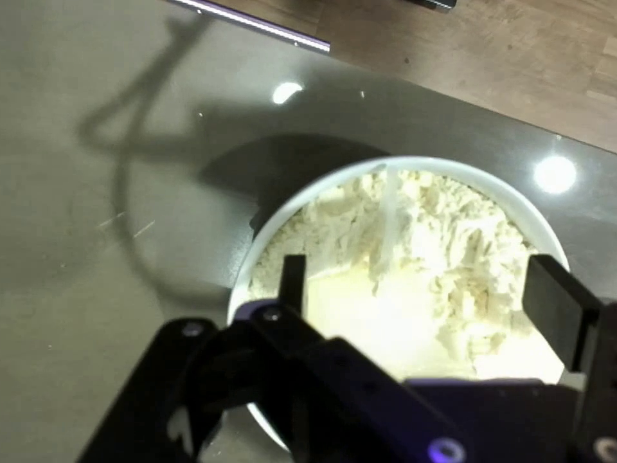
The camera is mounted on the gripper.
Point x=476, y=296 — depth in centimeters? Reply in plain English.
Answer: Roughly 21.8 centimeters.
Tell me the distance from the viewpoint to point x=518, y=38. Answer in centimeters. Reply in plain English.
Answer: I'd say 114.9 centimeters.
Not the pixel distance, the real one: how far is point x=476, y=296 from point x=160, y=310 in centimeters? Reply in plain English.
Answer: roughly 18.0 centimeters
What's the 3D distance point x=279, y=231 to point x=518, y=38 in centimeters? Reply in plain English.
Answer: Estimated: 118.2 centimeters.
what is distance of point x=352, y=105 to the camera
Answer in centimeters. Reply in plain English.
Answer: About 26.3 centimeters.
